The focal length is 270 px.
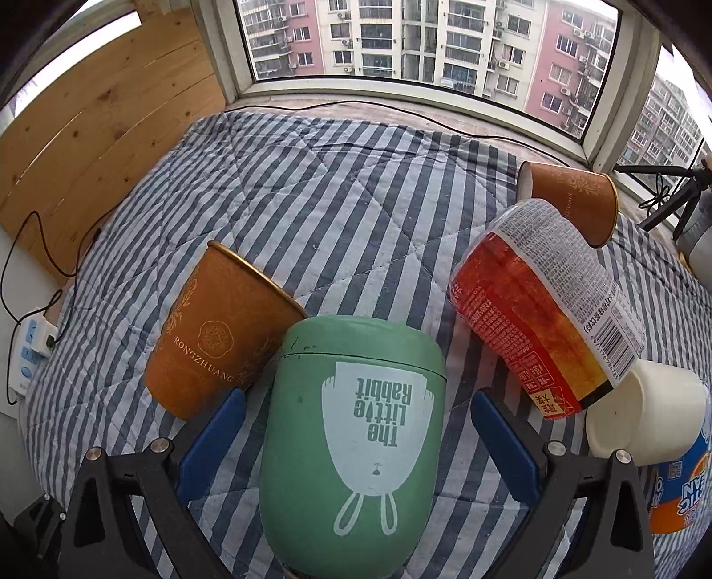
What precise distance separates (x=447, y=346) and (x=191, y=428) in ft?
0.475

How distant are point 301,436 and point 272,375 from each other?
8.2 centimetres

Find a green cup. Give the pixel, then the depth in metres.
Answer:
[352,428], 0.085 metres

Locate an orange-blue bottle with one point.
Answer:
(677, 490)

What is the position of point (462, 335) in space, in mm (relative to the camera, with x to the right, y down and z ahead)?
(68, 17, 166)

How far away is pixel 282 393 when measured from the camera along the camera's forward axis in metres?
0.100

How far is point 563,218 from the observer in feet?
0.342

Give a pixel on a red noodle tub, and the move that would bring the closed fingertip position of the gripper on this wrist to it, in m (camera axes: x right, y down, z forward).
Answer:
(534, 303), offset (0.076, -0.039, -0.029)

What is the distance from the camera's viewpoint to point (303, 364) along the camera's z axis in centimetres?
9.9

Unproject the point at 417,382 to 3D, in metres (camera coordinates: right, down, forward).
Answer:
(0.022, 0.026, 0.095)

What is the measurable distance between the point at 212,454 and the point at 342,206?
0.202m

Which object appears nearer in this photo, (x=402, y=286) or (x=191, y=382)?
(x=191, y=382)

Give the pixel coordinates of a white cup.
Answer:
[645,410]

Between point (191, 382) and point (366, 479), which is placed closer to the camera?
point (366, 479)

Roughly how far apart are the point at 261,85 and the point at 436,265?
21.37 inches

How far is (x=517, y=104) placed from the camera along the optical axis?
11.56 inches

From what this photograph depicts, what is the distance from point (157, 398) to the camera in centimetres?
10.8

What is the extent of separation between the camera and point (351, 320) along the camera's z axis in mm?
103

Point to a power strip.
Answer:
[31,352]

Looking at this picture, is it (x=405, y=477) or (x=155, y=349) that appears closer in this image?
(x=405, y=477)

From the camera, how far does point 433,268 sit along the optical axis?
0.615ft

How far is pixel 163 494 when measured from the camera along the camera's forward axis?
1.73 inches
